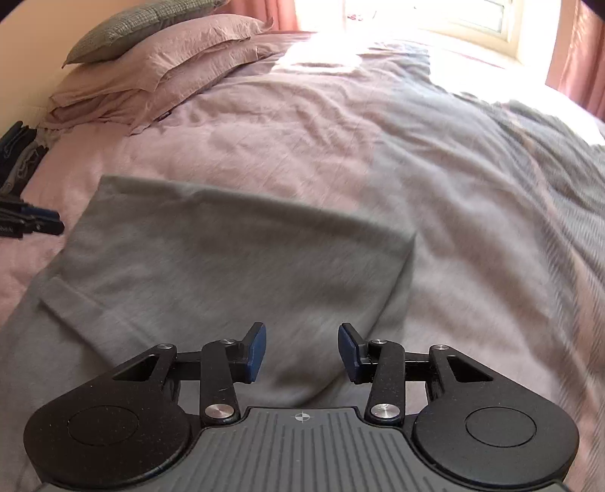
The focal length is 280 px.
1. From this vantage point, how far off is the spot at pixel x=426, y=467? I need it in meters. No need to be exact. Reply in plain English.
The depth is 0.04 m.
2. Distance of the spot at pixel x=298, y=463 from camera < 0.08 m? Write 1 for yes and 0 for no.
1
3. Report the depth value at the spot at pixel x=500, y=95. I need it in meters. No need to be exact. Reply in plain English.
0.49 m, roughly.
